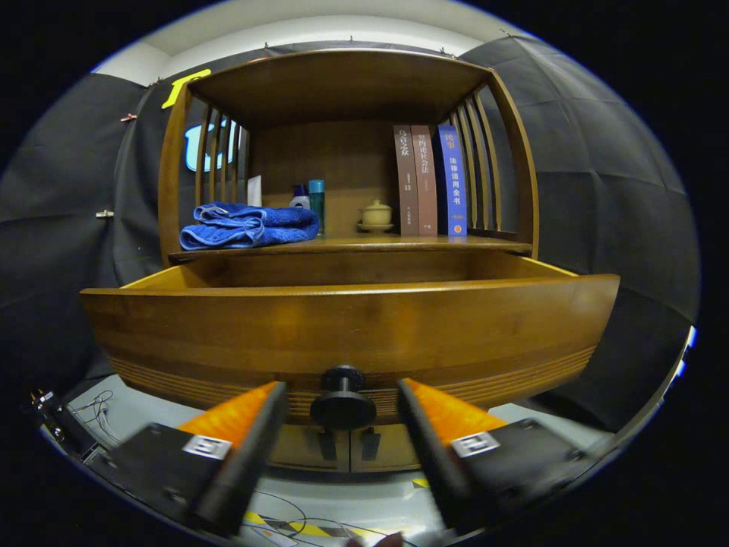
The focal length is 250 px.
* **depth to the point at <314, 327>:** 15.2 centimetres
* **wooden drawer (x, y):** <345, 327>
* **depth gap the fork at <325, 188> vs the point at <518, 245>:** fork not visible
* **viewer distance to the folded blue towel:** 30.2 centimetres
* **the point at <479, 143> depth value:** 39.4 centimetres
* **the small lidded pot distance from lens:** 52.8 centimetres
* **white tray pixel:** not in frame
